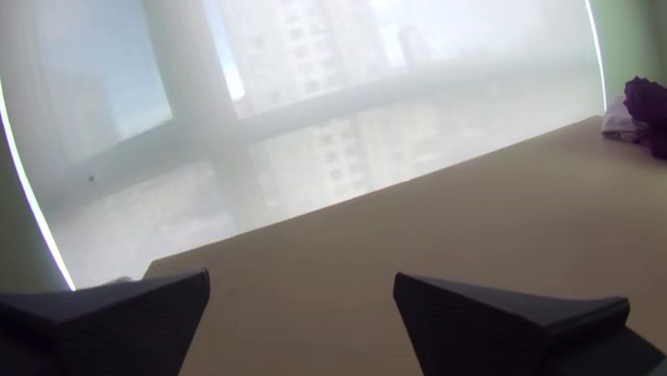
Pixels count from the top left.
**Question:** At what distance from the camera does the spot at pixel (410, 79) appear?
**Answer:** 69.4 cm

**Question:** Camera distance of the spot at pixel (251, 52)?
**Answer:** 59.9 cm

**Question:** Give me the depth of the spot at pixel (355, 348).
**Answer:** 23.5 cm

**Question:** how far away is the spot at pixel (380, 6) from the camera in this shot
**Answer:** 62.8 cm

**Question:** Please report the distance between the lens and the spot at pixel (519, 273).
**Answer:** 26.0 cm

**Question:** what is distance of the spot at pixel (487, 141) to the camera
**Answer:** 79.5 cm

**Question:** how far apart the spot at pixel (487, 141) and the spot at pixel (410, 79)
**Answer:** 29.1 cm

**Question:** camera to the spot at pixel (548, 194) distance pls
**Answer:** 37.5 cm

